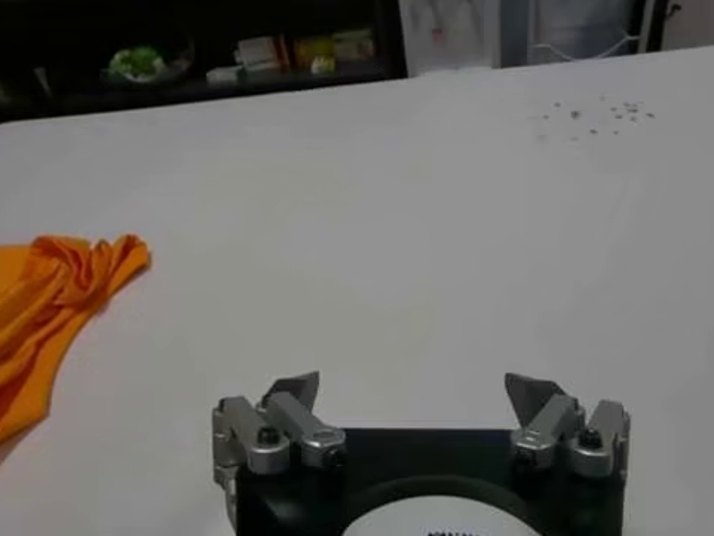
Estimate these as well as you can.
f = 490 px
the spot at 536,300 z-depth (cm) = 31.1
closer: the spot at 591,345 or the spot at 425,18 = spot at 591,345
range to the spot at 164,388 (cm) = 31.9
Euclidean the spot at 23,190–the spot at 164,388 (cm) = 42.7
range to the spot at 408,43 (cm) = 151.9
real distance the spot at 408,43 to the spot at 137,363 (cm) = 143.6
